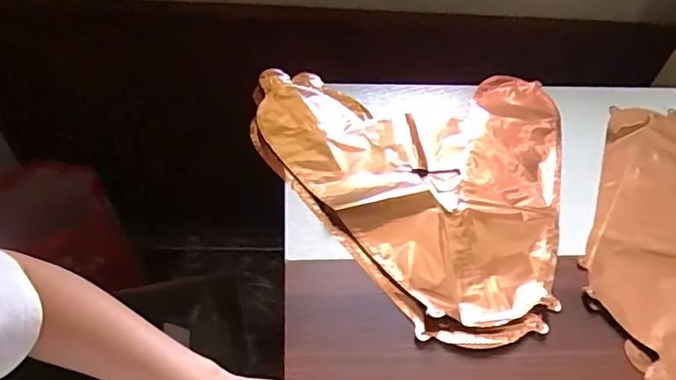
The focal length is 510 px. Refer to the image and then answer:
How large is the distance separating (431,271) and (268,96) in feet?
1.005

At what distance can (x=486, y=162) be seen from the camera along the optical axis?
0.631 metres

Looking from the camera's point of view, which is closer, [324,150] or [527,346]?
[527,346]

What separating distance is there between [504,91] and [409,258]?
333 millimetres

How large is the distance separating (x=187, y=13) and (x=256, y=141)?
40.6 cm

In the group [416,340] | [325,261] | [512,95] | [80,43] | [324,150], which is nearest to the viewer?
[416,340]

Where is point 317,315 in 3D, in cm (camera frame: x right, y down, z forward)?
(-2.0, 12.0, 48.4)

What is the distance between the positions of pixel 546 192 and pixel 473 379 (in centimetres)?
25.7

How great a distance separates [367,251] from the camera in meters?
0.525

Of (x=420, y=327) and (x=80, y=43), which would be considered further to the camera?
(x=80, y=43)

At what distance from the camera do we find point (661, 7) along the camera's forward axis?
1036mm

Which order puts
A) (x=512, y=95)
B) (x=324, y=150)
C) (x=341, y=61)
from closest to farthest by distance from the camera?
1. (x=324, y=150)
2. (x=512, y=95)
3. (x=341, y=61)

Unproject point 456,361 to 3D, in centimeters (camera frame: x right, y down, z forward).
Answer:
(10.8, 15.7, 46.5)

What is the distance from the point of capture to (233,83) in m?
1.026

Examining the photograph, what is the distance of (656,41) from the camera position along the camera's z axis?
913 mm

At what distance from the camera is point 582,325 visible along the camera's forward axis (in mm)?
498

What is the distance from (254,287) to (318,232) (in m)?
0.639

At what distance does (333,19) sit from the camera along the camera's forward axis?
2.748ft

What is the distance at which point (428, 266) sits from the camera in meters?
0.515

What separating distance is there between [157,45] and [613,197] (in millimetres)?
841

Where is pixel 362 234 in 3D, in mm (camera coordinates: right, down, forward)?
(26, 46, 529)

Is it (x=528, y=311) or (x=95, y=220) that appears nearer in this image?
(x=528, y=311)

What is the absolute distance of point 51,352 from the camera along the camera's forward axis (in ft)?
1.354
